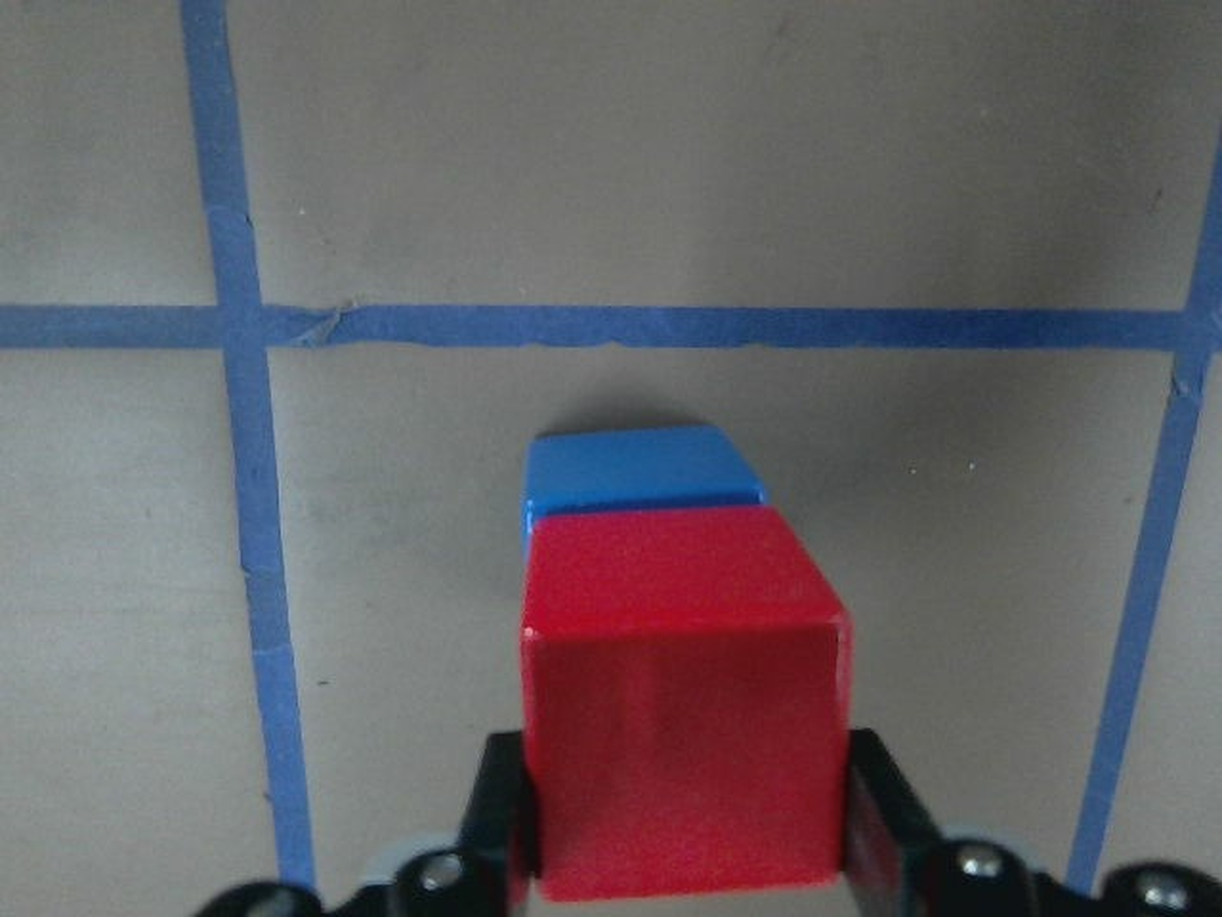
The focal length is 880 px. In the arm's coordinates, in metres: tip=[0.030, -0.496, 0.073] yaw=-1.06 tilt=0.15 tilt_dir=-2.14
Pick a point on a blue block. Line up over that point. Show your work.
Blue block: at (640, 474)
Spot straight below the gripper: (682, 784)
Gap right in the picture ≈ -0.002 m
Gap up in the picture ≈ 0.047 m
Picture right, in the arm's axes = (cos(yaw), sin(yaw)) = (cos(-1.06), sin(-1.06)) = (0.489, -0.872)
Picture up, in the arm's axes = (-sin(yaw), cos(yaw)) = (0.872, 0.489)
Move = gap right × picture right + gap up × picture up = -0.002 × (0.489, -0.872) + 0.047 × (0.872, 0.489) = (0.040, 0.025) m
Target = tip + move = (0.030, -0.496) + (0.040, 0.025) = (0.070, -0.471) m
Distance to move = √(0.040² + 0.025²) = 0.047 m
Already lined up (within 0.02 m)? 0.047 ≥ 0.02, so no
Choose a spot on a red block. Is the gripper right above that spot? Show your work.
Red block: at (678, 726)
Spot straight below the gripper: (682, 784)
Gap right in the picture ≈ -0.004 m
Gap up in the picture ≈ 0.024 m
Picture right, in the arm's axes = (cos(yaw), sin(yaw)) = (cos(-1.06), sin(-1.06)) = (0.489, -0.872)
Picture up, in the arm's axes = (-sin(yaw), cos(yaw)) = (0.872, 0.489)
Move = gap right × picture right + gap up × picture up = -0.004 × (0.489, -0.872) + 0.024 × (0.872, 0.489) = (0.019, 0.015) m
Target = tip + move = (0.030, -0.496) + (0.019, 0.015) = (0.049, -0.481) m
Distance to move = √(0.019² + 0.015²) = 0.024 m
Lined up (within 0.02 m)? 0.024 ≥ 0.02, so no
